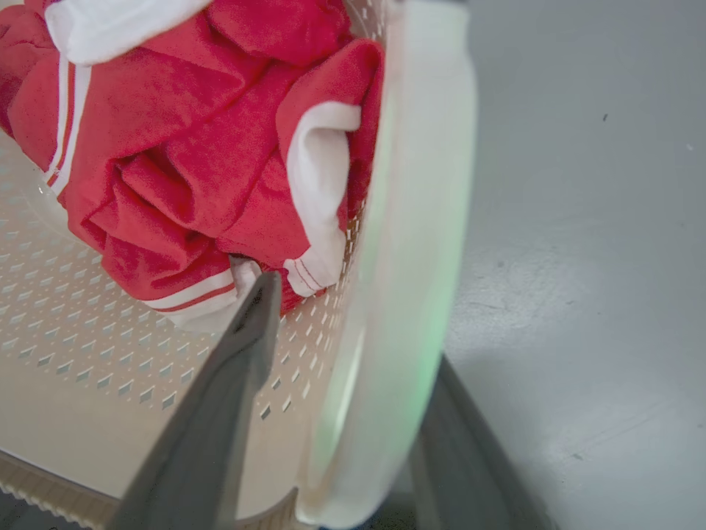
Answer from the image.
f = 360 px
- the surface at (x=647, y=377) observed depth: 213 mm
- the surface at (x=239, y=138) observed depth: 171 mm
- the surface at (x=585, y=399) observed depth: 217 mm
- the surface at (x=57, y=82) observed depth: 189 mm
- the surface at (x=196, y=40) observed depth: 160 mm
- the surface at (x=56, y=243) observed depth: 237 mm
